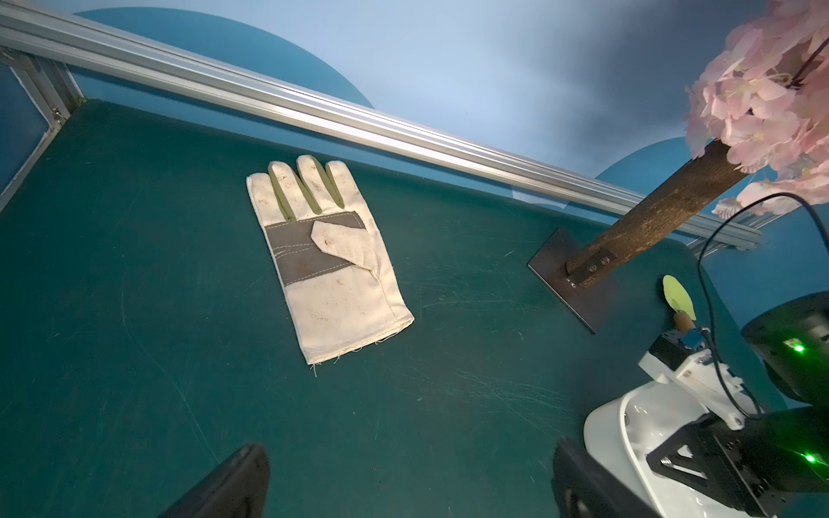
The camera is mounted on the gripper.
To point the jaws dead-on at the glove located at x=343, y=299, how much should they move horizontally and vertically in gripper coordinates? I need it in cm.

Move the gripper 7.3 cm left and 7.7 cm down.

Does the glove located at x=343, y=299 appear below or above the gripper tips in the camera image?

In the camera image, the glove located at x=343, y=299 is above the gripper tips.

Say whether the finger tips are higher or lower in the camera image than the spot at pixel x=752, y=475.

In the camera image, the finger tips appear higher than the spot at pixel x=752, y=475.

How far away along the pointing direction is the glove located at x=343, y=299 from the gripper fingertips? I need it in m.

Roughly 0.214 m ahead of the tips.

